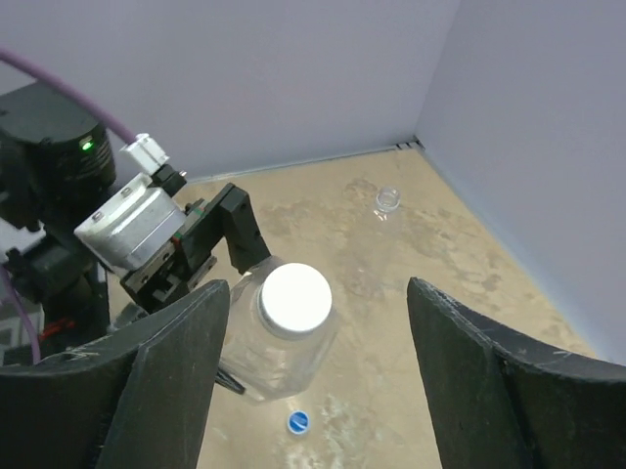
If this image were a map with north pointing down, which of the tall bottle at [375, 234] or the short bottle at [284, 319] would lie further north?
The short bottle
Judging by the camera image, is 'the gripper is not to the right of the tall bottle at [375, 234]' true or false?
True
